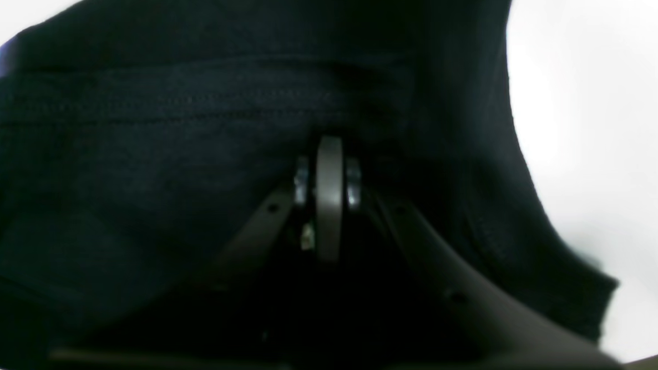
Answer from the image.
Estimate how far from the lens pixel (x=195, y=288) is. I need it in centimeters.
6.0 centimeters
Distance, pixel (x=433, y=264) to pixel (x=104, y=27), in centimeters?
13.8 centimeters
closest to cam between pixel (x=446, y=277) and pixel (x=397, y=208)?
pixel (x=446, y=277)
How far away from the viewer does pixel (x=234, y=270) sit, in centimeters?
6.5 centimeters
the depth at pixel (x=104, y=27), in centimeters?
11.2 centimeters
